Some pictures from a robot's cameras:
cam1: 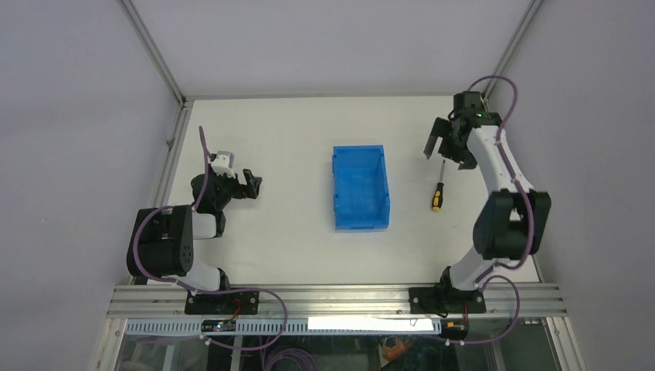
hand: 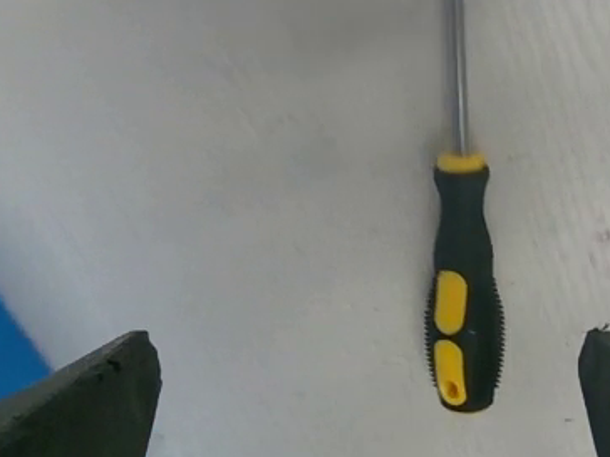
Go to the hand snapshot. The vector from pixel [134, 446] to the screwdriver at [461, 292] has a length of 6.4 inches.
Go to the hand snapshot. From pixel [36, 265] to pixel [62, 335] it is 1.3 inches.
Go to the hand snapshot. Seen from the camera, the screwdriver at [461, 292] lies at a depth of 10.6 inches.
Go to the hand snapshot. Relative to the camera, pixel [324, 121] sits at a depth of 11.0 inches.
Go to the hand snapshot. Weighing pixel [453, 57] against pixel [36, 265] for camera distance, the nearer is pixel [453, 57].
